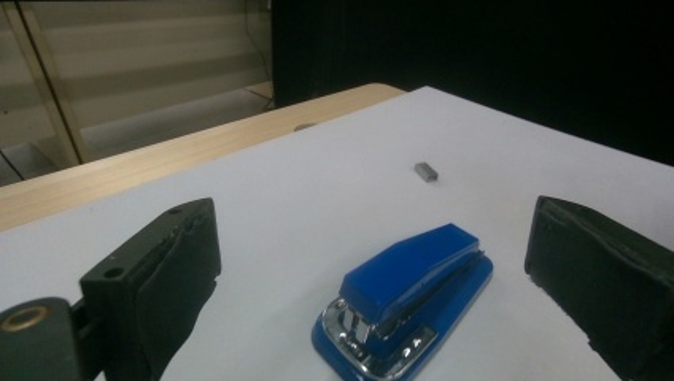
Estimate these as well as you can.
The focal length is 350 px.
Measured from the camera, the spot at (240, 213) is 27.8 cm away.
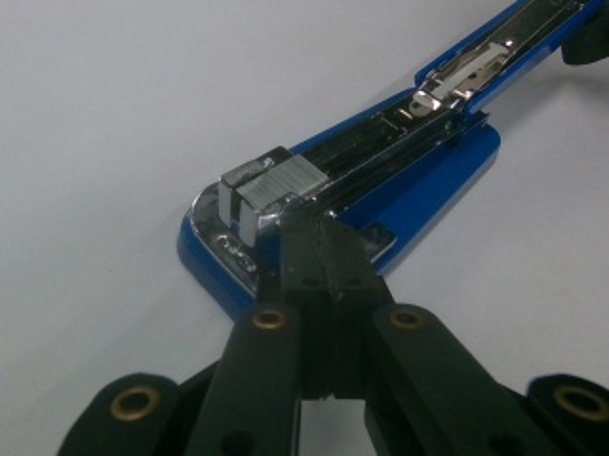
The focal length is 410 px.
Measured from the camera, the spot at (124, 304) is 12.0 cm away.
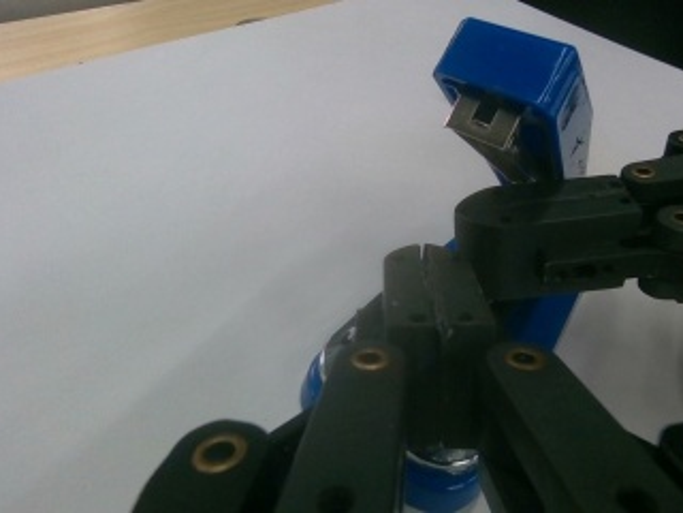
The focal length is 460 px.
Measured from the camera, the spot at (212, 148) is 21.4 cm away.
